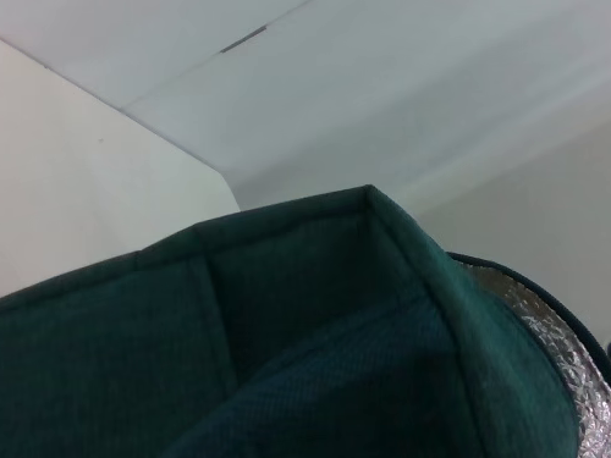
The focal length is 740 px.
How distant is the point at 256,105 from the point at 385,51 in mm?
138

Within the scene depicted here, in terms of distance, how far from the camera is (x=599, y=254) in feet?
4.439

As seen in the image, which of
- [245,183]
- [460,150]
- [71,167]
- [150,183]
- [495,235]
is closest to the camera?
[71,167]

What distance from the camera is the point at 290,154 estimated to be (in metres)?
0.889

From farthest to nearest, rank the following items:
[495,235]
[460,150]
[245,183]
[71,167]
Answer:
1. [495,235]
2. [460,150]
3. [245,183]
4. [71,167]

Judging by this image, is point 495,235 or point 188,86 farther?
point 495,235

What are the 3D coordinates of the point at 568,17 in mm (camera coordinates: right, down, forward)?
(295, -237, 836)

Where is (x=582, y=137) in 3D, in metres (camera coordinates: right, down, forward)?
(0.509, -0.169, 1.374)

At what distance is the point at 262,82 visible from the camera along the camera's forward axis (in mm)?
684

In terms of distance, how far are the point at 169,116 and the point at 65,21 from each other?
0.190 metres

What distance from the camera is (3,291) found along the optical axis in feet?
1.189

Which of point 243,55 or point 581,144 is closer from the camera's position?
point 243,55

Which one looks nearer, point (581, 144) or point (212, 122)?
point (212, 122)

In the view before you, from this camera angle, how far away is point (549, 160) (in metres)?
1.391

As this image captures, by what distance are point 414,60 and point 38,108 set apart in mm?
419

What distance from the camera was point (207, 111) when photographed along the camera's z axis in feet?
2.276

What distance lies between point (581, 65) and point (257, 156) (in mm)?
477

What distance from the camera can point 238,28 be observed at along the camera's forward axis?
581 mm

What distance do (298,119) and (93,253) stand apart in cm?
37.7

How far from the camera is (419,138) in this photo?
40.75 inches

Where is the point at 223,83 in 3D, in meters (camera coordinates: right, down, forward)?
(-0.073, -0.129, 0.656)

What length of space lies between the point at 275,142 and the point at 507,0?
0.284m

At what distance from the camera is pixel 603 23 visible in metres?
0.896
